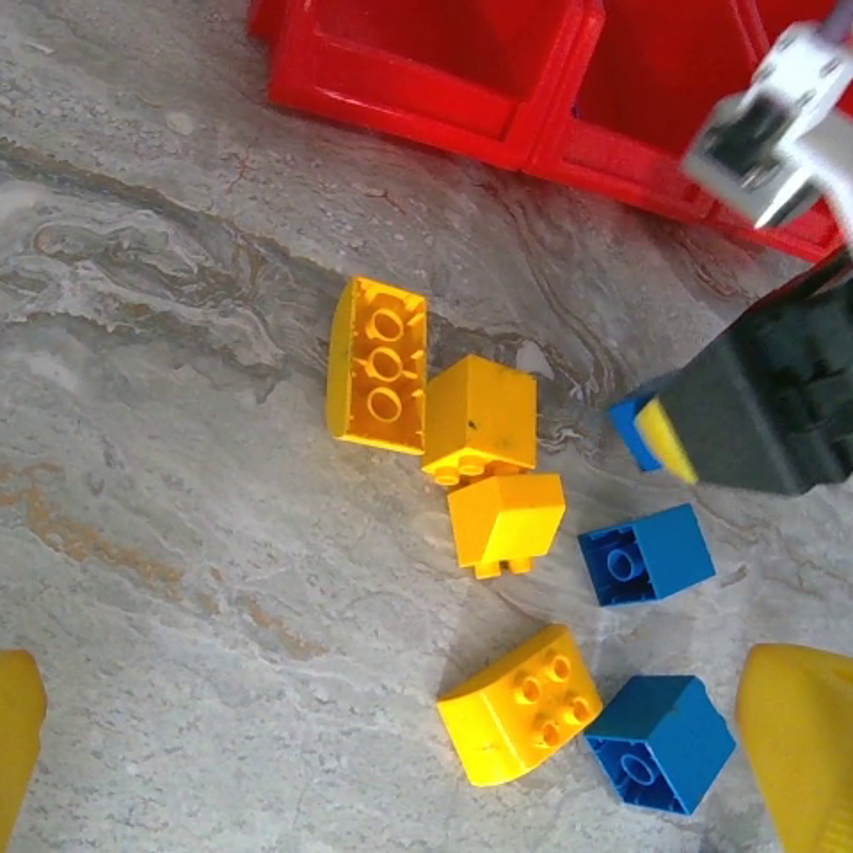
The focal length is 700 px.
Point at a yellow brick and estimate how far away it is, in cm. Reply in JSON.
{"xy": [528, 702], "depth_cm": 23.7}
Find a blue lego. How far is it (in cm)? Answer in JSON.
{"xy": [661, 741], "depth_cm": 24.9}
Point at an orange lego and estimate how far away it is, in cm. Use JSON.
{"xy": [480, 400], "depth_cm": 25.6}
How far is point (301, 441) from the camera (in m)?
0.253
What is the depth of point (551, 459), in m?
0.307
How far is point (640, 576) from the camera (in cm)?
28.6
